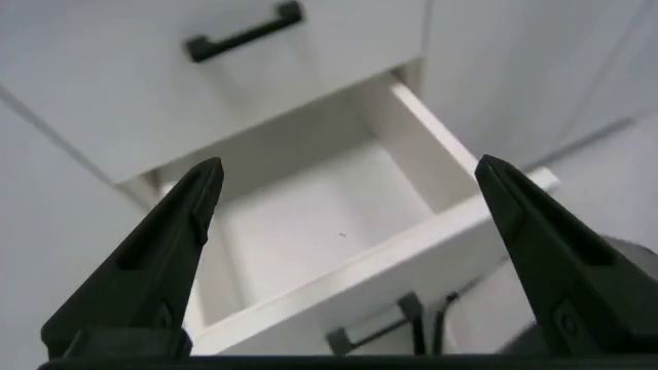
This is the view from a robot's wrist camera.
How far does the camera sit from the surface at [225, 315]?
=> 14.5 inches
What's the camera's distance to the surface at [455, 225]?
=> 11.3 inches
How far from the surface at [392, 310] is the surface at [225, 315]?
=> 7.2 inches
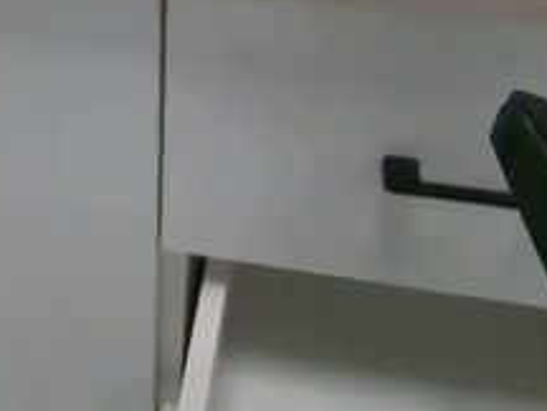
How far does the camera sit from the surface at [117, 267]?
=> 23.9 inches
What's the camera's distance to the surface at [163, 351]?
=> 26.6 inches
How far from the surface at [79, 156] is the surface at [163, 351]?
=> 8.3 inches
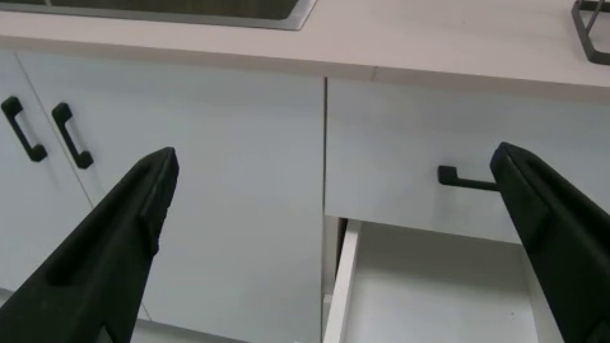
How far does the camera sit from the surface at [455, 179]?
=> 18.8 inches
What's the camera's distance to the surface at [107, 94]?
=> 20.7 inches
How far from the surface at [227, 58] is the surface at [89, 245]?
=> 14.9 inches
